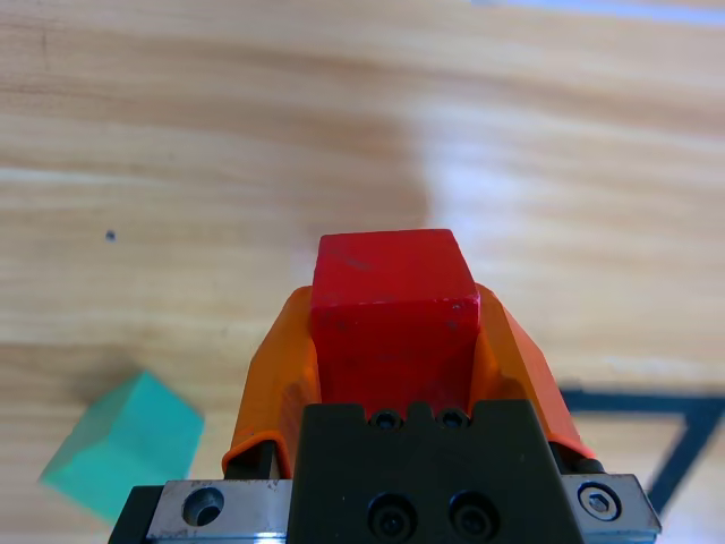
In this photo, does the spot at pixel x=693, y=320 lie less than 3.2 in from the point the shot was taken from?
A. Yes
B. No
B
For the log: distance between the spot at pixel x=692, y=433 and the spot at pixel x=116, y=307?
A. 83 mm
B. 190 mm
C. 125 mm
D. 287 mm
D
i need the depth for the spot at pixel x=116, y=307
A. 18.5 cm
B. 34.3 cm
A
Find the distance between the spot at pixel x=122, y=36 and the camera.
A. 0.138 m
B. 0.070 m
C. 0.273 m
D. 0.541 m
A
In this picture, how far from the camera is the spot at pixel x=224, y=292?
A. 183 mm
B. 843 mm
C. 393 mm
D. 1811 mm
A
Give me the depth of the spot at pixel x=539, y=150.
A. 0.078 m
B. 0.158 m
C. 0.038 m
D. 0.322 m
B
